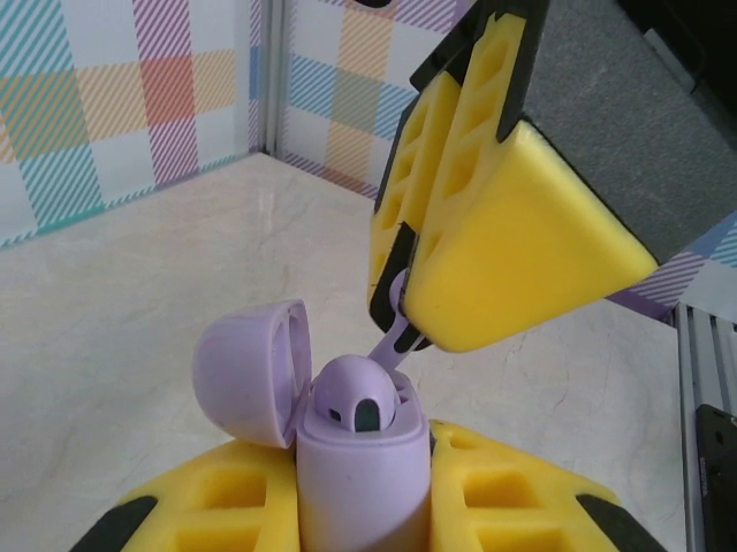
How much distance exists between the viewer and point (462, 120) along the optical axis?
0.287 feet

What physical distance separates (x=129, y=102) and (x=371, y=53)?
0.36m

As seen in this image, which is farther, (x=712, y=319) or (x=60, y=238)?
(x=712, y=319)

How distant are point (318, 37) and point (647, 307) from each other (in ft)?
2.21

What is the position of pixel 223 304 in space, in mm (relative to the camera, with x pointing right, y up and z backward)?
(-149, -29, -489)

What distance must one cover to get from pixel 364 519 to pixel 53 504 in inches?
13.65

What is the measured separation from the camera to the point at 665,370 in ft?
1.72

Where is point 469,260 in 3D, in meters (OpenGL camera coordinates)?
(0.018, 0.003, -0.076)

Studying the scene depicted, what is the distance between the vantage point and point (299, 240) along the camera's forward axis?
2.001 ft

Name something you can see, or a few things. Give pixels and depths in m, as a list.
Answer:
- lid (249, 368): 0.060 m
- charging case (363, 483): 0.058 m
- earbud (356, 403): 0.062 m

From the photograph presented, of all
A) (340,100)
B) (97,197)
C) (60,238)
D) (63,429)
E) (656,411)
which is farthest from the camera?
(340,100)

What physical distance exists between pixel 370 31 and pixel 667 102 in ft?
2.34

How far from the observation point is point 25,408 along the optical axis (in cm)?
35.6

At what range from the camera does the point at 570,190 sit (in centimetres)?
6.9

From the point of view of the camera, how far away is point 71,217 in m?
0.59

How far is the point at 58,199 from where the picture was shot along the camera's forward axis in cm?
56.3

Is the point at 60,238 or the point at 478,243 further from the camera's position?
the point at 60,238

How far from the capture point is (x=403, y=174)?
0.372ft
